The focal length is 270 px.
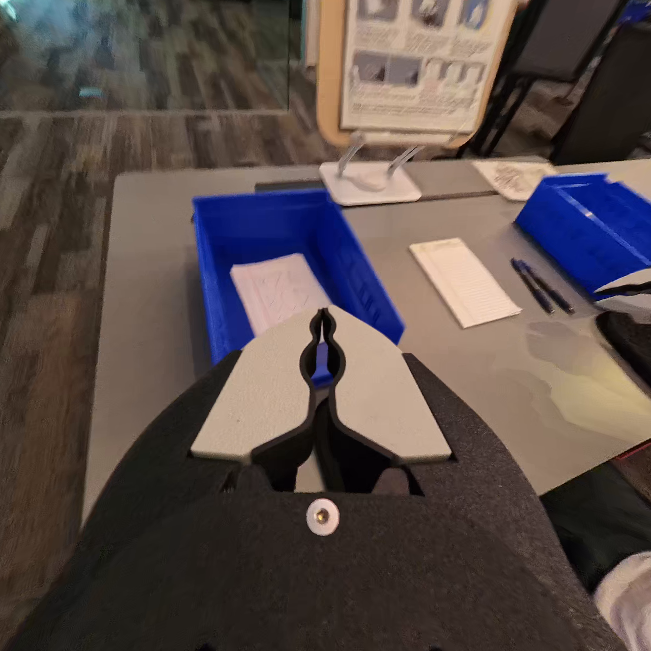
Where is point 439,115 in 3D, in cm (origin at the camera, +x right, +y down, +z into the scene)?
(21.6, -39.9, 51.8)

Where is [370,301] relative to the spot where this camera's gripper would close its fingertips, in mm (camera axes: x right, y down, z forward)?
(63, -25, 231)

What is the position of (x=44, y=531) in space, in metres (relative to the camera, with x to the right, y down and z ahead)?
(-0.816, 0.597, 0.793)

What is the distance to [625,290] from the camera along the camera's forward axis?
372 mm

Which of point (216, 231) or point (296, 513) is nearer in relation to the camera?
point (296, 513)

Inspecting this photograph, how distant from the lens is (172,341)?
38.2cm

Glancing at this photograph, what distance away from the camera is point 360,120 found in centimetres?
48.3

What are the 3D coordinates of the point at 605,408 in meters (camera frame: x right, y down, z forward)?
(0.421, 0.124, 0.412)

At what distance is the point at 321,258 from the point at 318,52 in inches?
12.11

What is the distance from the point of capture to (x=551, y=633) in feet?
0.125

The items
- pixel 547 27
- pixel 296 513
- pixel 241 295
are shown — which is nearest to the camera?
pixel 296 513

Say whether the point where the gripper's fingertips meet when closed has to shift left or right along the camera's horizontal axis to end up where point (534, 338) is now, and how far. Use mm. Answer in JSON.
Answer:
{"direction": "right", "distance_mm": 360}

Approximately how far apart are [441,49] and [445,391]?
24.98 inches

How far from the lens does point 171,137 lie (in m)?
2.041

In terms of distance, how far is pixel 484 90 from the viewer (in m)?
0.518

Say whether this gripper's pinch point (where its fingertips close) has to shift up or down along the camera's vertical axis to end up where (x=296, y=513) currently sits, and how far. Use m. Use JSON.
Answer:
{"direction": "down", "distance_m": 0.042}

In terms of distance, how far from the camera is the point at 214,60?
9.903 ft

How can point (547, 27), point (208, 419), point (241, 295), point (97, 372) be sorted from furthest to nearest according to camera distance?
1. point (547, 27)
2. point (241, 295)
3. point (97, 372)
4. point (208, 419)

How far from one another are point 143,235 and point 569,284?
0.830m

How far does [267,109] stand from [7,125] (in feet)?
6.128

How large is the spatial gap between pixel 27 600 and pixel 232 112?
308.0 centimetres

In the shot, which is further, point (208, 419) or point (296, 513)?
point (208, 419)

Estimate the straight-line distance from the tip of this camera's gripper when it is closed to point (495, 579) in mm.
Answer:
116

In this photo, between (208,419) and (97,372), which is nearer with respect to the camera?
(208,419)

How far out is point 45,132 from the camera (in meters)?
1.892

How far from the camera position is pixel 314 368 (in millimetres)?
109

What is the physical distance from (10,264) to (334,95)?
169.6cm
